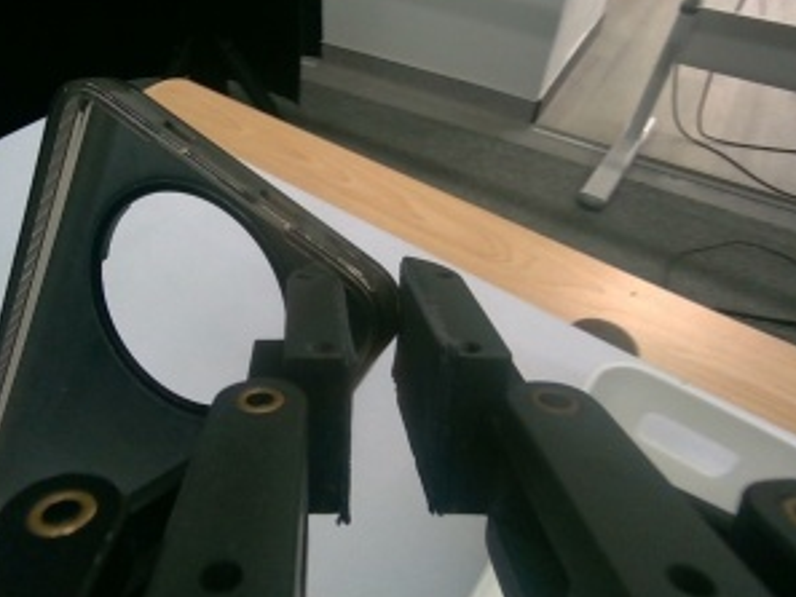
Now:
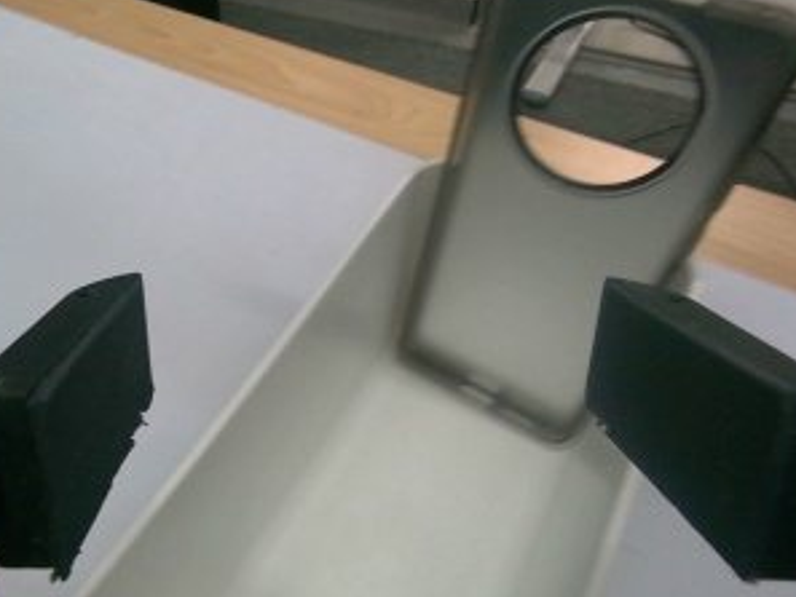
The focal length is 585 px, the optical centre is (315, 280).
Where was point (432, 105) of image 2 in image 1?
[546, 253]
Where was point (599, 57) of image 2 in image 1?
[654, 166]
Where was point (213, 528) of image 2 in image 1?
out of view
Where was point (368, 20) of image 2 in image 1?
[433, 110]
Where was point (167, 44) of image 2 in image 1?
[306, 167]
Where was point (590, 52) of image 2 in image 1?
[646, 161]
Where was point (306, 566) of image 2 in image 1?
out of view
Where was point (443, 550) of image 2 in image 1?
out of view
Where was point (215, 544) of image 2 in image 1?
out of view
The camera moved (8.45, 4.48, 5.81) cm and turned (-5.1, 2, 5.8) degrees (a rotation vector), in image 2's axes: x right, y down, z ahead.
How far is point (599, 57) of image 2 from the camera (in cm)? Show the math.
In image 1: (654, 166)
Lens distortion: small
Corrected for the turn = (654, 166) rotated by (5.1, -2, -5.8) degrees = (619, 81)
Disparity in y = 81 - 57 = 24 px
Pixels from centre = 81 - 280 = -199 px
Depth = (focal length * move down - pixels from centre * move ahead) / disparity = (585 * 4.48 - (-199) * 5.81) / 24 = (2620.8 - (-1156.19)) / 24 = 3776.99 / 24 = 157.4 cm
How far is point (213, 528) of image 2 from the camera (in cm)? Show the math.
In image 1: out of view, so can't triangulate
Depth by eye: about 18.0 cm
